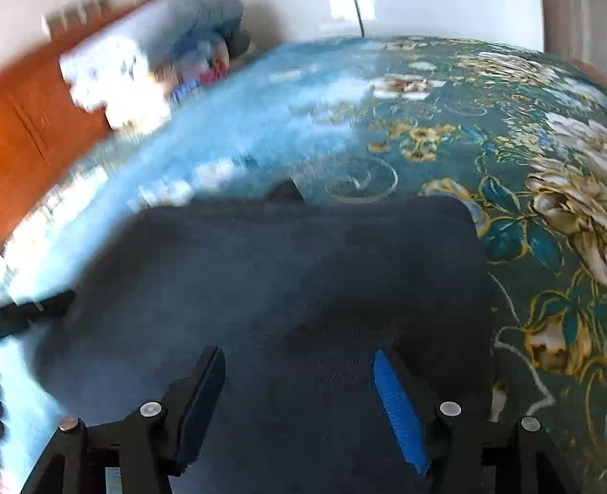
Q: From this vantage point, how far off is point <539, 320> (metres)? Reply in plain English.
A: Relative to the camera, point <539, 320> sits at a depth of 0.147 metres.
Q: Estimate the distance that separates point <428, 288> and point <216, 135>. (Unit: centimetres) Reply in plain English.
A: The distance separating point <428, 288> and point <216, 135> is roughly 50.6 centimetres.
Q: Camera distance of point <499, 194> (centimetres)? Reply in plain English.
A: Measured from the camera, point <499, 194> is 23.7 centimetres away.
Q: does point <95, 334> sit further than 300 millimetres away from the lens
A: No
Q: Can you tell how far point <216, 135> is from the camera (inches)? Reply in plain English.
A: In camera coordinates, point <216, 135> has a depth of 20.6 inches.
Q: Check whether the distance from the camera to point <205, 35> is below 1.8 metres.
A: Yes
